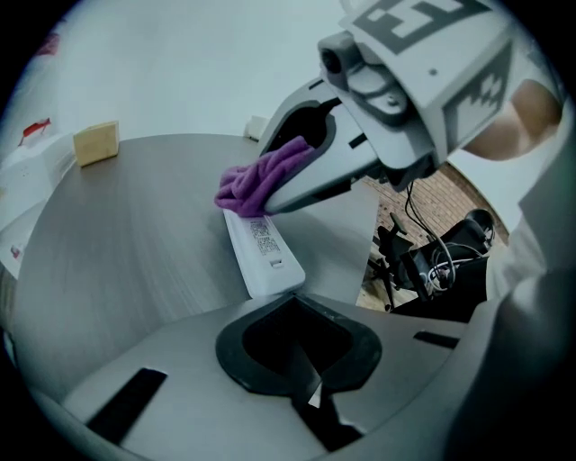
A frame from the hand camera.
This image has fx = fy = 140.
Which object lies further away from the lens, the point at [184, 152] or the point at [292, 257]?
The point at [184, 152].

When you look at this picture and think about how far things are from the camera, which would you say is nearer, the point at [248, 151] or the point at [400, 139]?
The point at [400, 139].

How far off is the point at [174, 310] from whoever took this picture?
~0.069 metres.

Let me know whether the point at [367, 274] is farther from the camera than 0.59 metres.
Yes.

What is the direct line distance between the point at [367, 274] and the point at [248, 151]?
~1.399 metres.

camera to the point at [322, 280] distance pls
~0.134 metres.

